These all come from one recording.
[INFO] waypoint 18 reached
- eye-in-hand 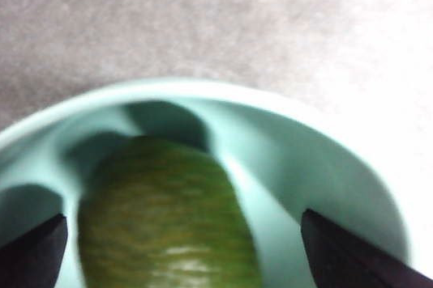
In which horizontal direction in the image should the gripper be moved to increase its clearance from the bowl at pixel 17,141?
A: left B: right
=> B
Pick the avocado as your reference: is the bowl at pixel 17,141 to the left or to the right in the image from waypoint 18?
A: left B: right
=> A
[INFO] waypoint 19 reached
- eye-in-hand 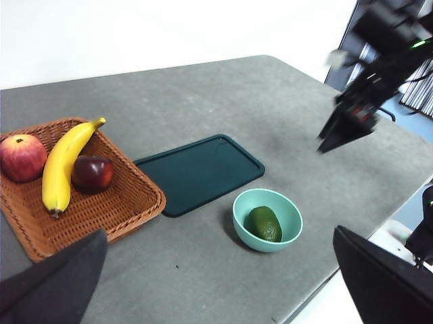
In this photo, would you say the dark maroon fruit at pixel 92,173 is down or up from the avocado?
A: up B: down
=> A
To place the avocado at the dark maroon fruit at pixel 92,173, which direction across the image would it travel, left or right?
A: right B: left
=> B
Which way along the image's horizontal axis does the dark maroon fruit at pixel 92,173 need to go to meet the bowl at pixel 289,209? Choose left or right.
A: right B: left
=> A
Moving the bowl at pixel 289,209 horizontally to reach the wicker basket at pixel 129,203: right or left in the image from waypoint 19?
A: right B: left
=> B
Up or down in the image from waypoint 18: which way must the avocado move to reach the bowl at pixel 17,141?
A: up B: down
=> A
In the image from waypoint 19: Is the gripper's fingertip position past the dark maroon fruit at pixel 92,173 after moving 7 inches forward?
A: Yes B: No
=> B
